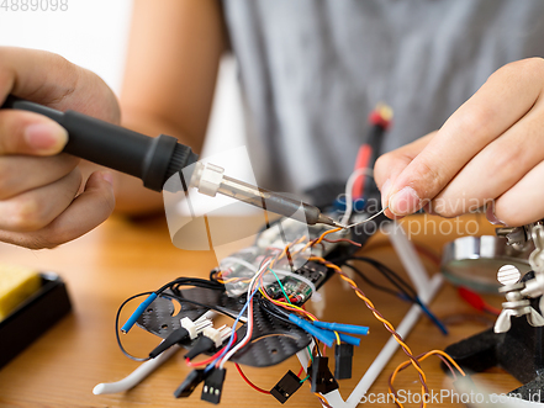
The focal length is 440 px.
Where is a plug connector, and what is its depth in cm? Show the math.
Location: (343, 328)
Edge pixels: (313, 323), (368, 332)
Apparent span = sqrt((368 - 313)**2 + (332 - 323)**2) = 56 px
Real span ~ 2.4 cm
Depth = focal length * real span / apparent span = 440 * 2.4 / 56 = 18.9 cm
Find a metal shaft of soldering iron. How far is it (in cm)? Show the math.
Location: (273, 202)
Edge pixels: (221, 184), (342, 226)
Apparent span = sqrt((342 - 221)**2 + (226 - 184)**2) = 128 px
Real span ~ 6.2 cm
Depth = focal length * real span / apparent span = 440 * 6.2 / 128 = 21.3 cm
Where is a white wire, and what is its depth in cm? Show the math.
Location: (248, 317)
Edge pixels: (222, 366), (267, 261)
Apparent span = sqrt((267 - 222)**2 + (366 - 261)**2) = 114 px
Real span ~ 5.0 cm
Depth = focal length * real span / apparent span = 440 * 5.0 / 114 = 19.3 cm
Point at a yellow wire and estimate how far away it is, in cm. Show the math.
Location: (289, 305)
Edge pixels: (259, 290), (316, 318)
Apparent span = sqrt((316 - 259)**2 + (318 - 290)**2) = 64 px
Real span ~ 3.0 cm
Depth = focal length * real span / apparent span = 440 * 3.0 / 64 = 20.6 cm
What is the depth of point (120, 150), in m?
0.198
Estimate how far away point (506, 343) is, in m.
0.234
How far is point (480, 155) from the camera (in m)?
0.211
